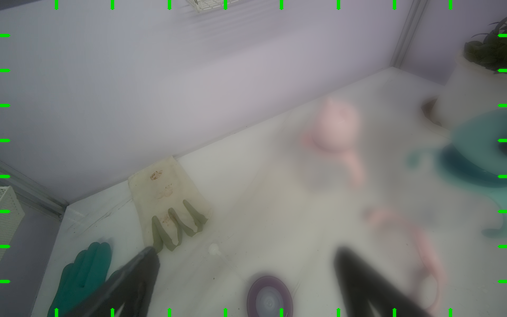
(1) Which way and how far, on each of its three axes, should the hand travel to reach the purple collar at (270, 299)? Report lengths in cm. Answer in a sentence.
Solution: I can touch the purple collar at (270, 299) with my fingertips by moving 3.0 cm right, 19.9 cm down and 7.9 cm forward.
